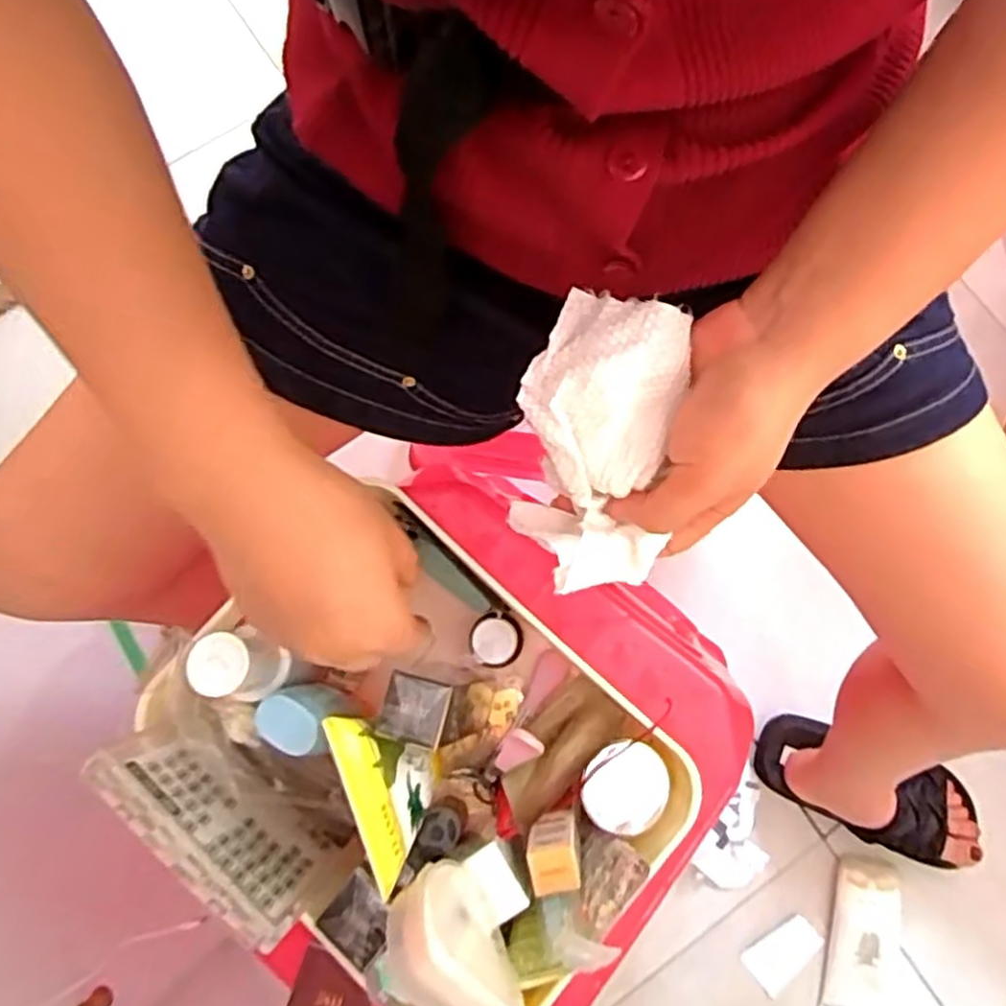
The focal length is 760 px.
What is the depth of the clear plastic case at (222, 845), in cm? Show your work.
Opposite edges: (107, 748), (286, 933)
Actual size ≈ 11.7 cm
Size in the image = sqrt((286 - 107)^2 + (933 - 748)^2) = 257 px
Depth = focal length * actual size / size in the image = 760 * 11.7 / 257 = 34.6 cm
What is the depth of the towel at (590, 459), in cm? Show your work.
Opposite edges: (606, 296), (565, 595)
Actual size ≈ 12.9 cm
Size in the image = sqrt((606 - 565)^2 + (595 - 296)^2) = 302 px
Depth = focal length * actual size / size in the image = 760 * 12.9 / 302 = 32.5 cm
